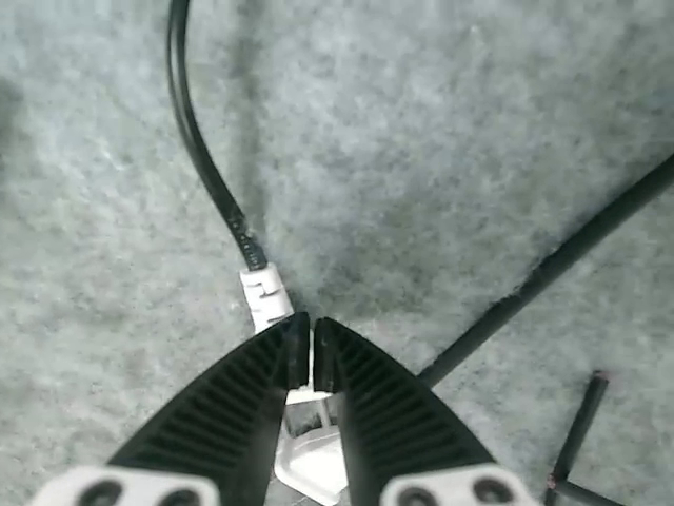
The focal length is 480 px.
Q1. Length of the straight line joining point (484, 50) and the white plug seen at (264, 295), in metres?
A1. 0.080 metres.

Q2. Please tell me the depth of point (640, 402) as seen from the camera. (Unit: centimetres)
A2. 14.9 centimetres.

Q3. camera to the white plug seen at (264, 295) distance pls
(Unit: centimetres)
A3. 13.0 centimetres.

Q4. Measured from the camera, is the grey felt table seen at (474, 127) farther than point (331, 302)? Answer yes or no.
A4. No.

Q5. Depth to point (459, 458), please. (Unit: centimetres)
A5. 8.3 centimetres.

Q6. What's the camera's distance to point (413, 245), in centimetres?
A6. 12.7 centimetres.

